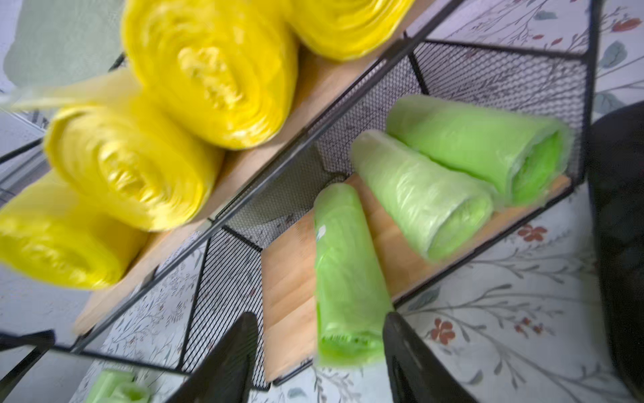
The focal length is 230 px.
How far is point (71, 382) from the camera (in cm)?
56.9
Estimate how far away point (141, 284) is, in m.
0.116
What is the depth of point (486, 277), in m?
0.162
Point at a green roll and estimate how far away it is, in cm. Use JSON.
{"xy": [348, 272], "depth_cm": 15.9}
